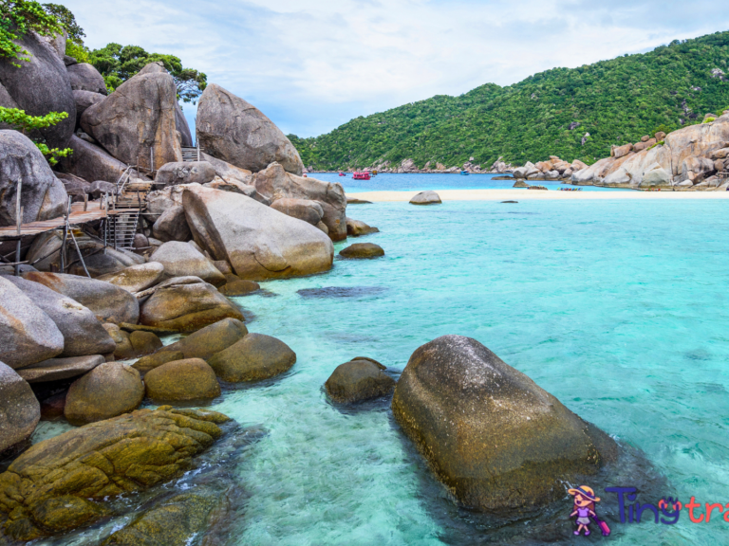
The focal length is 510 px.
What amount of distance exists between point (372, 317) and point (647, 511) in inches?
237

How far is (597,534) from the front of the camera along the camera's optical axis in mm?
4083

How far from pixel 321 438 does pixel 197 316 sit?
4043 millimetres

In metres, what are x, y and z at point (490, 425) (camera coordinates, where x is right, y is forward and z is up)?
(1.05, 4.40, -1.29)

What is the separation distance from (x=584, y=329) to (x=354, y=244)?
8.31 metres

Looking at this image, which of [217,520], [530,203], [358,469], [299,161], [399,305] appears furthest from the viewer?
[530,203]

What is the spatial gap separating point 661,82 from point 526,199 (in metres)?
50.3

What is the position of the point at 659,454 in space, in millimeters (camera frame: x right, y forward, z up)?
(2935, 5346, -1822)

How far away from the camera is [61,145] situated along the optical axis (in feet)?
61.0

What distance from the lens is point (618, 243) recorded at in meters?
19.2

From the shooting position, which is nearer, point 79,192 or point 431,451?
point 431,451

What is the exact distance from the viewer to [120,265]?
34.1 feet

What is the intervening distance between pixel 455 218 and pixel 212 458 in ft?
80.6

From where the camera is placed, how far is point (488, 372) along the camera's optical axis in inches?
189

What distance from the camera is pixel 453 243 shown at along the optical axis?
1972cm

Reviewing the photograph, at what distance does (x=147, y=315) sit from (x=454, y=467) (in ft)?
20.0

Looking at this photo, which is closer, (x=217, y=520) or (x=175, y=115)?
(x=217, y=520)

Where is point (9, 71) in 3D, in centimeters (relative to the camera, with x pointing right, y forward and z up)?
(-1107, 1494, 629)

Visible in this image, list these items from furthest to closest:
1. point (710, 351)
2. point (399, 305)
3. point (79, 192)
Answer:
point (79, 192) → point (399, 305) → point (710, 351)

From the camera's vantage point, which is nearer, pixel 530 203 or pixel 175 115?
pixel 175 115

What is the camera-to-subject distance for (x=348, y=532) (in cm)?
421

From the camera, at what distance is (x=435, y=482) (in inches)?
181

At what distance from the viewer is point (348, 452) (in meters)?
5.17
